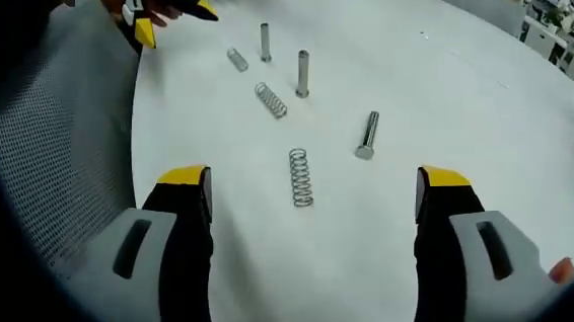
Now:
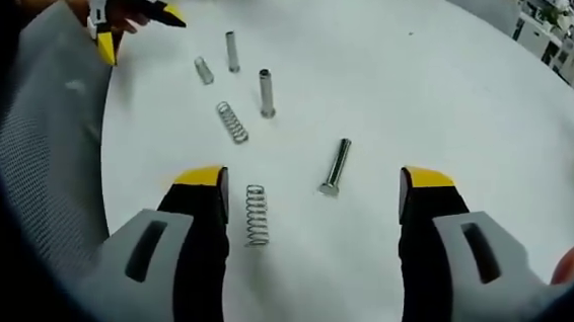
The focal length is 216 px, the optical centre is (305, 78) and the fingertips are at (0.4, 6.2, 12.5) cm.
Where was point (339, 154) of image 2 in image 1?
[370, 123]
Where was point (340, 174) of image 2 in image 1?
[373, 139]
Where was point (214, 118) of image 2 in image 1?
[253, 98]
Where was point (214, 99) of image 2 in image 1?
[251, 82]
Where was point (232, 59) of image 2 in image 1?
[265, 49]
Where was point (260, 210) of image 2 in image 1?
[302, 172]
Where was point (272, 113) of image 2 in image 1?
[306, 94]
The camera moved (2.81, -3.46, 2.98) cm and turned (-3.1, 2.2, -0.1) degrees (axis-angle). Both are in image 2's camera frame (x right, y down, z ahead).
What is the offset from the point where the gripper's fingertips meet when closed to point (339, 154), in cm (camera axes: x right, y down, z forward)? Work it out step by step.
Same point in image 1: (370, 123)
Lens distortion: small
Corrected for the turn = (370, 123) rotated by (3.1, -2.2, 0.1) degrees = (360, 111)
Parallax in y = 111 - 154 = -43 px
Pixels from centre = 111 - 78 = 33 px
Depth = (focal length * move down - pixels from centre * move ahead) / parallax = (216 * (-3.46) - 33 * 2.98) / (-43) = (-747.36 - 98.34) / (-43) = -845.7 / (-43) = 19.7 cm
Right of the camera ≈ 3.2 cm
Down from the camera ≈ 7.4 cm
Offset = (right, down, depth) - fingertips = (3.2, 7.4, 19.7) - (0.4, 6.2, 12.5) = (2.8, 1.2, 7.2) cm
Would the fingertips close on that exact spot? no
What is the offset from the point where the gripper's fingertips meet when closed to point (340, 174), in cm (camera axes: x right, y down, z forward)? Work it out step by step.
Same point in image 1: (373, 139)
Lens distortion: too large to triangulate
Depth by eye ≈ 17.9 cm
Right of the camera ≈ 3.1 cm
Down from the camera ≈ 8.7 cm
Offset = (right, down, depth) - fingertips = (3.1, 8.7, 17.9) - (0.4, 6.2, 12.5) = (2.7, 2.5, 5.4) cm
Would the fingertips close on that exact spot? no
